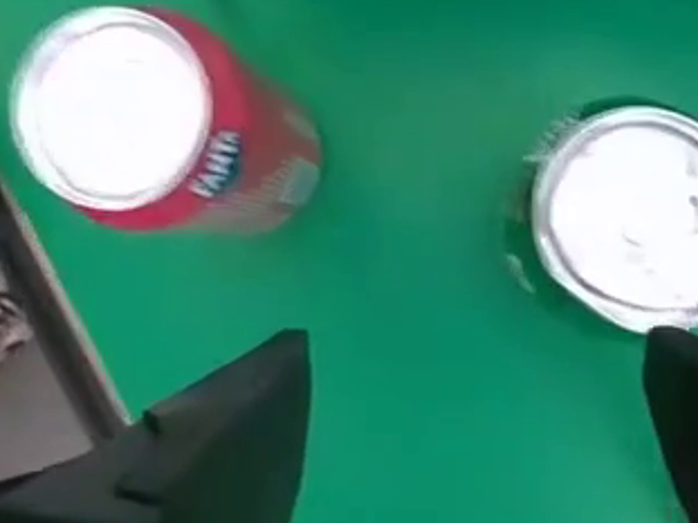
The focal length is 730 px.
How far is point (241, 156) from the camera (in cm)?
21.6
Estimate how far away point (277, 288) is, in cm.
32.0
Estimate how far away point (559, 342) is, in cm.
30.6
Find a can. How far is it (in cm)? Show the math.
Pixel: (160, 135)
Endpoints: (163, 230), (168, 13)
Span in the image = √((168 − 163)² + (230 − 13)²) = 217 px
True span ≈ 6.2 cm
Distance = focal length × true span / span in the image = 730 × 6.2 / 217 = 20.9 cm
